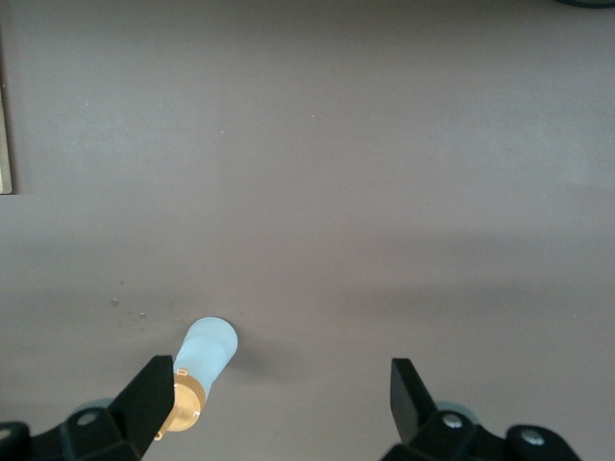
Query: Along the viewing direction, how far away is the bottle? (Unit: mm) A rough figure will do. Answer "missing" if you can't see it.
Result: 411 mm
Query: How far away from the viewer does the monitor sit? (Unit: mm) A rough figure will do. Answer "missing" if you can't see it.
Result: missing
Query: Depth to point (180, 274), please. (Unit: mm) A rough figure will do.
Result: 507 mm
